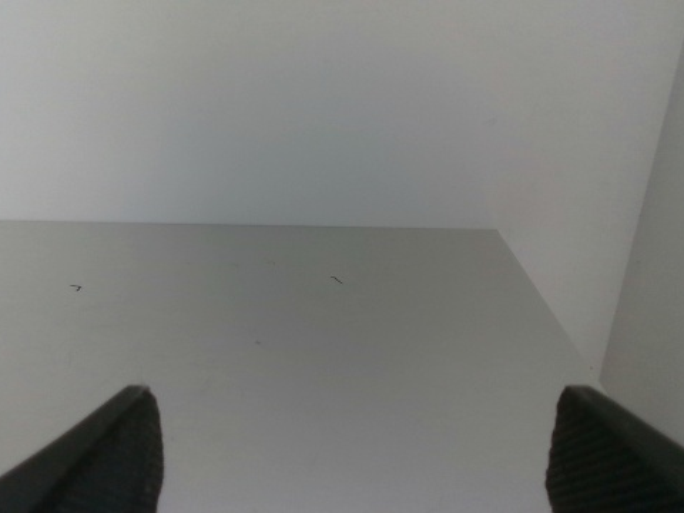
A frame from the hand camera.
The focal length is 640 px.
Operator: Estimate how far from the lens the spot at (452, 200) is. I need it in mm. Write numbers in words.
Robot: six hundred sixty-two millimetres
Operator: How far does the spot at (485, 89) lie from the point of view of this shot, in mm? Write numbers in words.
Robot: six hundred eleven millimetres
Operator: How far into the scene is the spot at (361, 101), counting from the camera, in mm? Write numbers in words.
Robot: six hundred eleven millimetres
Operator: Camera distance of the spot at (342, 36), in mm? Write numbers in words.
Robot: five hundred eighty-three millimetres
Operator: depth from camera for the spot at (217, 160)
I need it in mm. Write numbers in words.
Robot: six hundred thirty-two millimetres
